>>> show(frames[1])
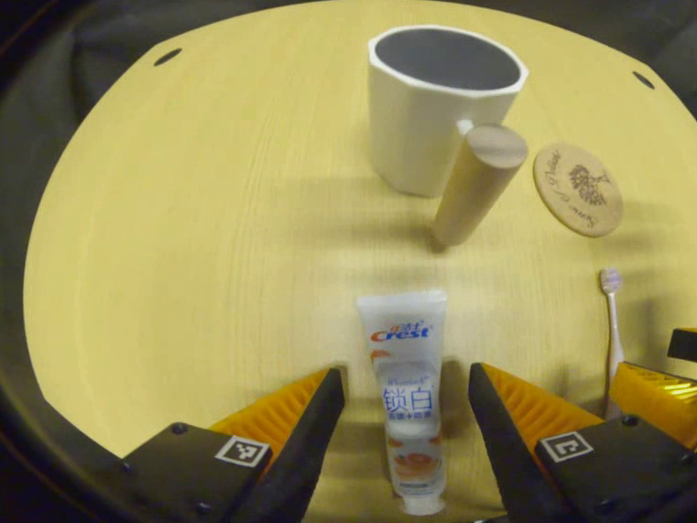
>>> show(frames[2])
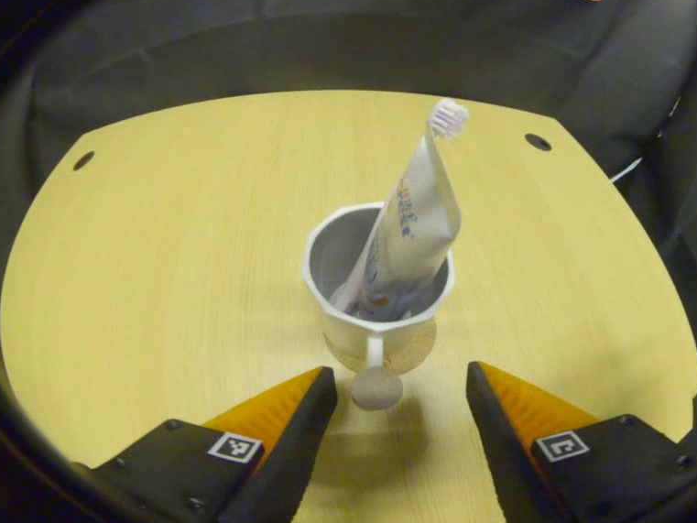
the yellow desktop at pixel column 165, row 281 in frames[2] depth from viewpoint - 0.292 m
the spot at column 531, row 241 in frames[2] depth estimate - 0.336 m
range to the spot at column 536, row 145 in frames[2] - 0.452 m
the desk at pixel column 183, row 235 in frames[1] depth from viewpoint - 0.188 m
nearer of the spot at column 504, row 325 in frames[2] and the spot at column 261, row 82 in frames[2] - the spot at column 504, row 325 in frames[2]
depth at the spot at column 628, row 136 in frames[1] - 0.168 m
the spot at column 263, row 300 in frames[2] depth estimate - 0.285 m
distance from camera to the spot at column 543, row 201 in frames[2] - 0.377 m
